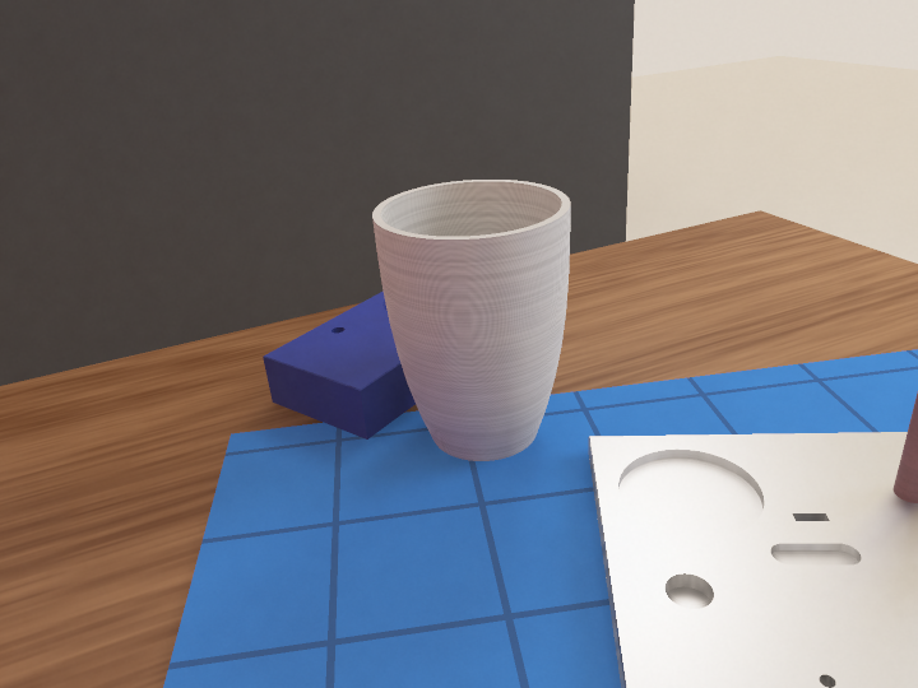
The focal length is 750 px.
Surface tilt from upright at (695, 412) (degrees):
90
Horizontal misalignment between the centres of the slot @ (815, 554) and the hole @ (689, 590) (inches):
1.9
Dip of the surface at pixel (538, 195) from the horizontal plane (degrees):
89
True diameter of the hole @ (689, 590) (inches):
0.6
